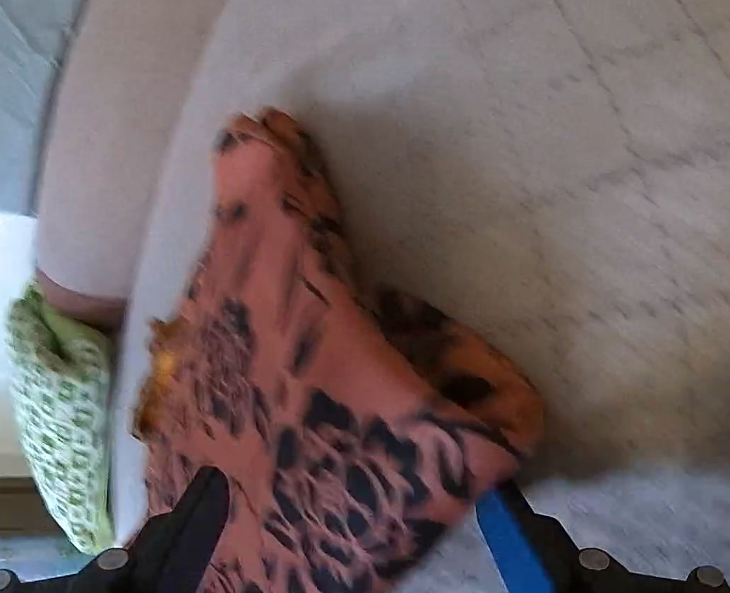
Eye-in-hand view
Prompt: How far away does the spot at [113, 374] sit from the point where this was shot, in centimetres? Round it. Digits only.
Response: 71

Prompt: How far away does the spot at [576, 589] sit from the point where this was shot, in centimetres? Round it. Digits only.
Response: 6

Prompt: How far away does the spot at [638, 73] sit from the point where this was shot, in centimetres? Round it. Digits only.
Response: 9

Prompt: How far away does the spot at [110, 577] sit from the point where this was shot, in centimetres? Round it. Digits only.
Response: 6

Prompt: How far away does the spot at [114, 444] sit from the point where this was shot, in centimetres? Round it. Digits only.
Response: 69

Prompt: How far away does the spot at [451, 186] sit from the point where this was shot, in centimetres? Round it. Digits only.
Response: 15

